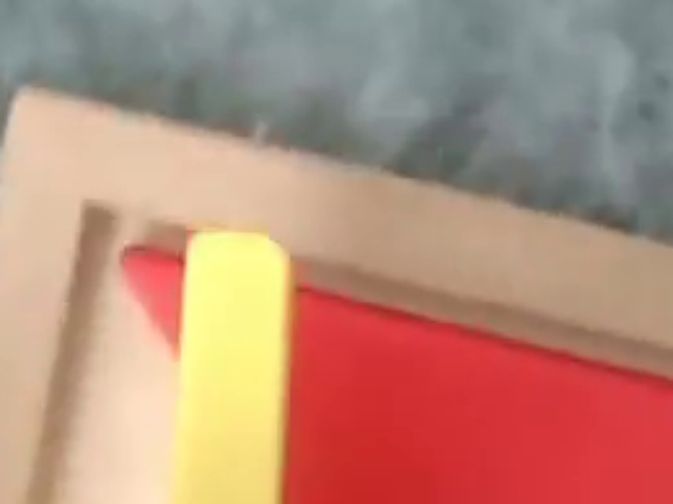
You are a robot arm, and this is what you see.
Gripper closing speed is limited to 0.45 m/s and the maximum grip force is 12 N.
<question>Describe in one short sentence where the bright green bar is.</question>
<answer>The bar is yellow, not green, and it lies over the left part of the red piece.</answer>
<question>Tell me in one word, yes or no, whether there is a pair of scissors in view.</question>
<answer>No</answer>
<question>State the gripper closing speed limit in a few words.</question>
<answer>0.45 m/s</answer>
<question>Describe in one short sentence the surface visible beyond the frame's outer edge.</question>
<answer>It is a mottled grey surface.</answer>
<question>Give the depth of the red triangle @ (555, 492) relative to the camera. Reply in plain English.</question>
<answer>5.3 inches or so.</answer>
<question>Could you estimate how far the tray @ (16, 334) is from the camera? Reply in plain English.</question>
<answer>I'd say 5.2 inches.</answer>
